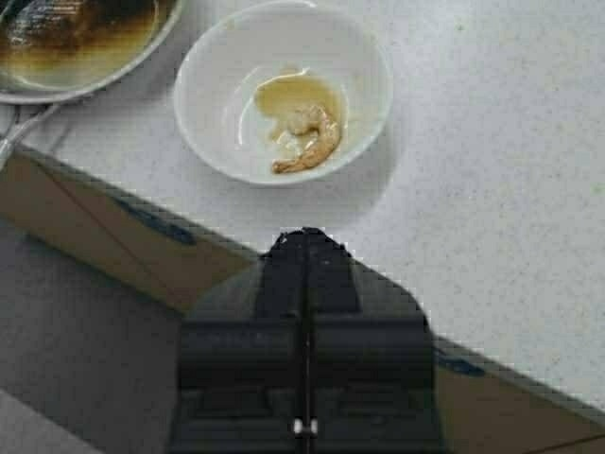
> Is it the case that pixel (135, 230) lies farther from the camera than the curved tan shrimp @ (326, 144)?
yep
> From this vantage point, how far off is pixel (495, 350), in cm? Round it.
36 centimetres.
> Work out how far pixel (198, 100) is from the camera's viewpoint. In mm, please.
I'd estimate 424 millimetres.
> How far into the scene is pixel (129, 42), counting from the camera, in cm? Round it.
Depth: 45 centimetres.
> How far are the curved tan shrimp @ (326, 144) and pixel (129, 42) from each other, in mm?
My estimate is 167 millimetres.
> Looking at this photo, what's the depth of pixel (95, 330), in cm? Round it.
Roughly 129 centimetres.
